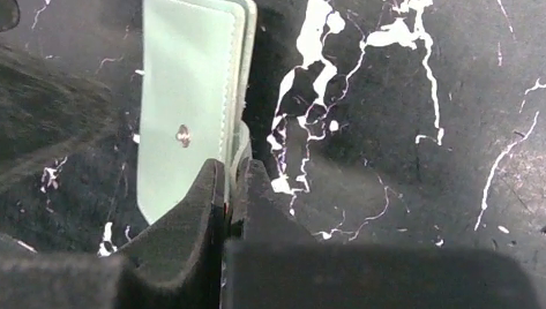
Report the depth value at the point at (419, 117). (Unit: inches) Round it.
approx. 8 in

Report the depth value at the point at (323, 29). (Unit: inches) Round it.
approx. 8 in

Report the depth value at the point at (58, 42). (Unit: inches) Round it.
approx. 10 in

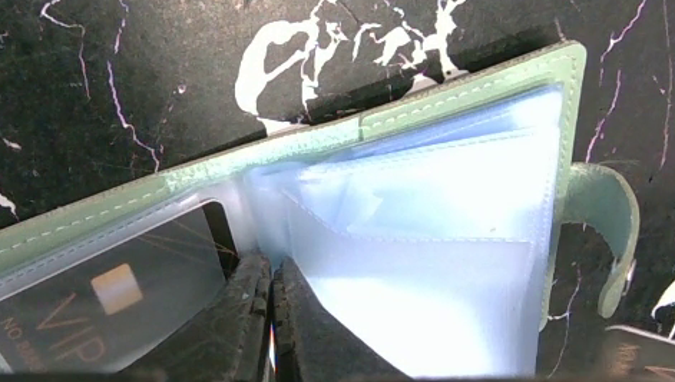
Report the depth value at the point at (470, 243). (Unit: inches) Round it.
approx. 6 in

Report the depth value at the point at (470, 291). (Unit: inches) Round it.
approx. 7 in

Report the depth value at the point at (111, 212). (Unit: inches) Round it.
approx. 5 in

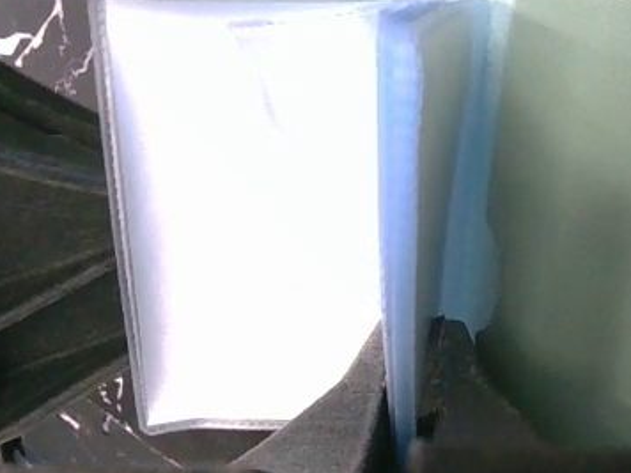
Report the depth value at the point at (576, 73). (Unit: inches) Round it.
approx. 4 in

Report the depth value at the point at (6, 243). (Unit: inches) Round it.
approx. 6 in

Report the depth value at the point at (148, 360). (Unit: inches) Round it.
approx. 6 in

